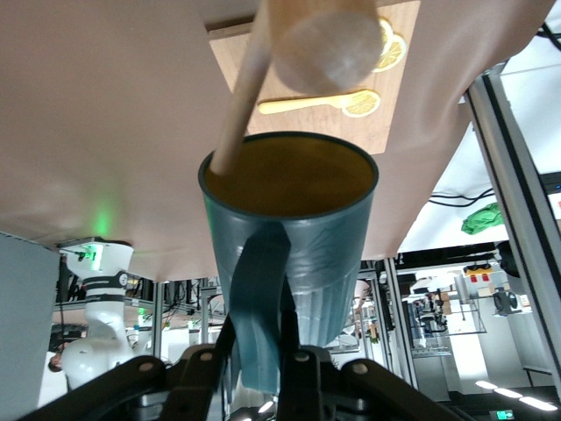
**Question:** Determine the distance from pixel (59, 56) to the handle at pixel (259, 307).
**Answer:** 17.8 in

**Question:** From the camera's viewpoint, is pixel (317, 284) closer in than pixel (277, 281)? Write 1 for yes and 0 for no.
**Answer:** 0

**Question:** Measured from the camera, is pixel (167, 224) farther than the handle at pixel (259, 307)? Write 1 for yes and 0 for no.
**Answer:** 1

